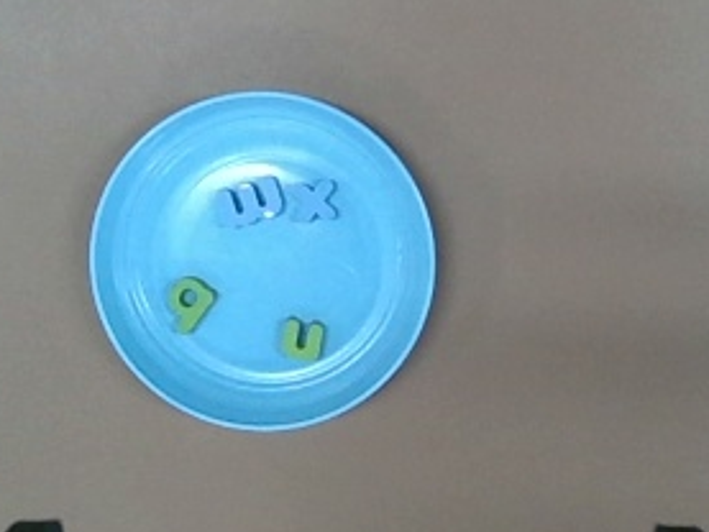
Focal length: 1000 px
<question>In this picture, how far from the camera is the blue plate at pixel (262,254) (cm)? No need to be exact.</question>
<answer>I'd say 59 centimeters.</answer>
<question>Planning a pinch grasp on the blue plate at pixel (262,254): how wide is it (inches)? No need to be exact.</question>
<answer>8 inches</answer>
